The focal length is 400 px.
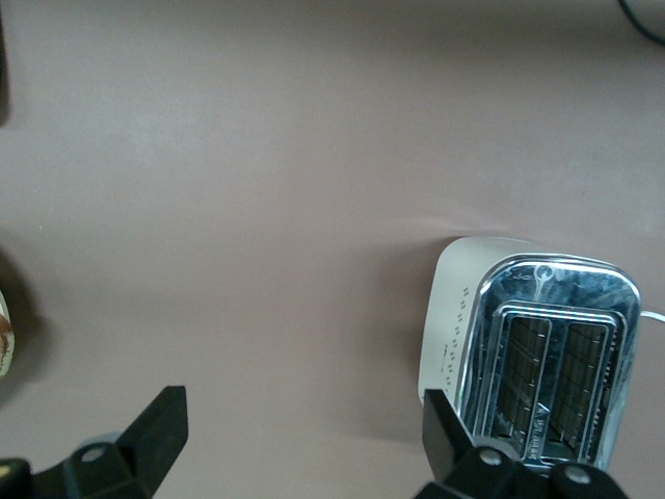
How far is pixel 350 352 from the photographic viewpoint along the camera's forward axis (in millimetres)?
550

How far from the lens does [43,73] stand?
50.1 centimetres

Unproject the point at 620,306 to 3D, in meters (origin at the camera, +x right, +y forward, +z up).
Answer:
(0.253, 0.353, -0.049)

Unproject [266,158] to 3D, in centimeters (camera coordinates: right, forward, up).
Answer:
(-8.8, 51.4, 11.8)

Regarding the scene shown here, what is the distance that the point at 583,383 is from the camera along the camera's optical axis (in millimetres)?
384

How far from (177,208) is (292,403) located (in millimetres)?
309

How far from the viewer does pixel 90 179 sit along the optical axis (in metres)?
0.52

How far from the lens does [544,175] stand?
0.52 metres

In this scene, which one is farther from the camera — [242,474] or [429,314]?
[242,474]

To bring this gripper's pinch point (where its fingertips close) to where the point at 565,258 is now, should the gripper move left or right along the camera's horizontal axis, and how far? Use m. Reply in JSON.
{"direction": "right", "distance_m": 0.214}

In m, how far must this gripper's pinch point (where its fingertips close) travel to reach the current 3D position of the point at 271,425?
0.45

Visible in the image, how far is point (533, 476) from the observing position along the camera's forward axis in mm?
103

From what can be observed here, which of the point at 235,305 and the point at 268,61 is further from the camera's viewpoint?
the point at 235,305

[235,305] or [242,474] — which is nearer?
[235,305]

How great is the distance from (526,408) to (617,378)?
0.08m

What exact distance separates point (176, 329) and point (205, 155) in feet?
0.78

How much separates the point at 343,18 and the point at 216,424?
1.855 ft

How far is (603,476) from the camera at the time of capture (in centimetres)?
9.5

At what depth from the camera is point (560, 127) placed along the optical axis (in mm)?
507

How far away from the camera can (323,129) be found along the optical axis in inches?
20.02

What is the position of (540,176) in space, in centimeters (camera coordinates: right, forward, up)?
(26.5, 51.5, 9.7)

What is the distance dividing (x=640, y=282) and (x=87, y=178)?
0.74m

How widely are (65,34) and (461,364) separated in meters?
0.60

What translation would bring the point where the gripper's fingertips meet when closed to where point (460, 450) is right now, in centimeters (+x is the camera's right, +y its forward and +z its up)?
(4.6, -5.1, 0.3)

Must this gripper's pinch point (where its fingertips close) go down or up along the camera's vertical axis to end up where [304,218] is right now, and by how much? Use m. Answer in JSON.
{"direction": "up", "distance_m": 0.102}
